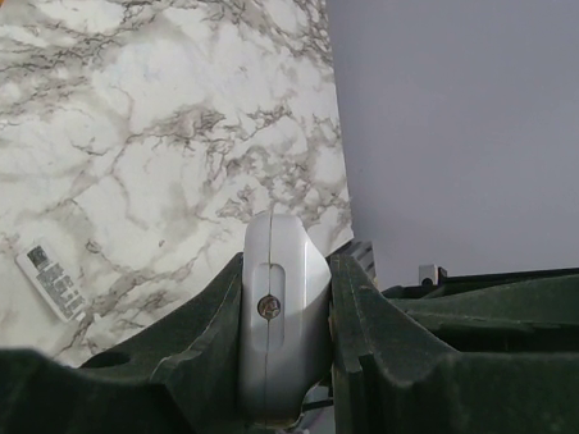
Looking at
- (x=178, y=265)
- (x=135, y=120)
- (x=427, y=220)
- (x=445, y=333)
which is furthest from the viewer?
(x=427, y=220)

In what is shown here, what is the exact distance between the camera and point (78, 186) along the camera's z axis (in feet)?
1.187

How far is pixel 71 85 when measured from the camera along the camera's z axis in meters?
0.357

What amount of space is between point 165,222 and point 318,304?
34.2cm

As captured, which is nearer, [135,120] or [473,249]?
[135,120]

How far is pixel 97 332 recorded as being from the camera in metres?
0.374

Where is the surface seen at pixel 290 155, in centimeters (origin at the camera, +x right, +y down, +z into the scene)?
(0.2, -7.7, 63.0)

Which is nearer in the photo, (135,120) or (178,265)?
(135,120)

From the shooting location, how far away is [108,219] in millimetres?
383

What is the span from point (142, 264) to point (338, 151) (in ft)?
1.382

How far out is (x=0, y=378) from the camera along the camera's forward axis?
0.034 metres

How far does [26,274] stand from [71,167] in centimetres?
7.9

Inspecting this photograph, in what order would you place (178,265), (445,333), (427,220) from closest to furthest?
(445,333) → (178,265) → (427,220)

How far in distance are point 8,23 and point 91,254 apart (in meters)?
0.160

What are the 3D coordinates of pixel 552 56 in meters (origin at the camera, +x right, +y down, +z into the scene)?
(0.350, -0.213, 0.637)

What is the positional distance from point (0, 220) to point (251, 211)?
0.897 feet

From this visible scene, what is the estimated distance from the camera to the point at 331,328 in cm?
11.9

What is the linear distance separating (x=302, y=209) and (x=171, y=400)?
1.966 ft

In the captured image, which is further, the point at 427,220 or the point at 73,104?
the point at 427,220

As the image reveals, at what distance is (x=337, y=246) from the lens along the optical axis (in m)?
0.745

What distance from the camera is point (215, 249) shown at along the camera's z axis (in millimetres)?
495

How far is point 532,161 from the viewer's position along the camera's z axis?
26.84 inches

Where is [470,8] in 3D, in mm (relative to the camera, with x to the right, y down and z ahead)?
(250, -289, 668)
